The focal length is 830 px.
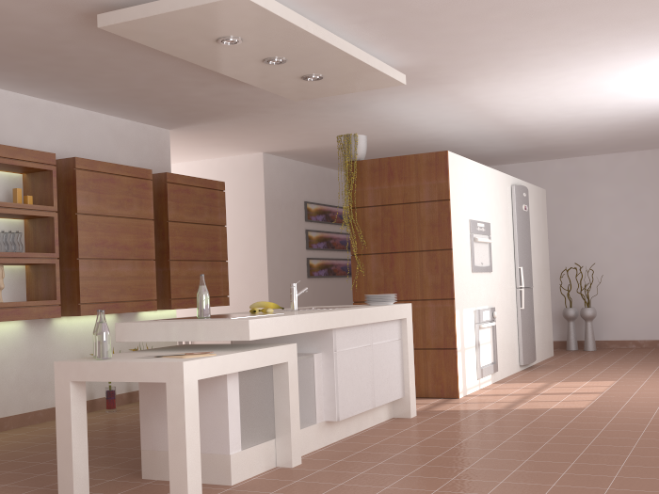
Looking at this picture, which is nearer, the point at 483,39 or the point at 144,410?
the point at 144,410

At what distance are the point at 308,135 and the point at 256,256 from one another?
170 centimetres

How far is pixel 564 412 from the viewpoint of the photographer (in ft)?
18.8

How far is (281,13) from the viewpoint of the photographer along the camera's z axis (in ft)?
14.4

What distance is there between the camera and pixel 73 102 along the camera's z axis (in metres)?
6.73

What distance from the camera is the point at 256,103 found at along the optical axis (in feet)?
23.1

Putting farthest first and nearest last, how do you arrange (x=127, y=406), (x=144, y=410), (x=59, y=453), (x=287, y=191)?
(x=287, y=191), (x=127, y=406), (x=144, y=410), (x=59, y=453)

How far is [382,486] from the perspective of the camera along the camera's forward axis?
12.6ft

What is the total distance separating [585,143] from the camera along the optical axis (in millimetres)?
9781

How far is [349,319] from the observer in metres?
5.00

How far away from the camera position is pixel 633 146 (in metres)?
10.1

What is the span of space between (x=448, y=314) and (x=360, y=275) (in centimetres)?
85

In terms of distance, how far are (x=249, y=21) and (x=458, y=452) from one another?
259 centimetres

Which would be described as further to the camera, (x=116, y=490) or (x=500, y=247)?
(x=500, y=247)

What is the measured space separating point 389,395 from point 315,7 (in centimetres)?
254

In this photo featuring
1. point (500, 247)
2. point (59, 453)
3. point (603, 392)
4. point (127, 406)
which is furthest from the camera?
point (500, 247)

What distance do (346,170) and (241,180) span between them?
282cm

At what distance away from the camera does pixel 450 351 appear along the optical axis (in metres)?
6.68

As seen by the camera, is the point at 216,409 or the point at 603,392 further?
the point at 603,392

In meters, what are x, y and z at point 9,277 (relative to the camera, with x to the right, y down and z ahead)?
(-2.31, 0.22, 6.09)

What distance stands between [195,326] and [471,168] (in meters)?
3.85

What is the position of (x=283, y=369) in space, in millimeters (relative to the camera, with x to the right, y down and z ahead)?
(-240, 645, 4391)

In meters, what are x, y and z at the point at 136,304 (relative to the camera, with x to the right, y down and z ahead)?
(-1.58, 0.47, 6.86)
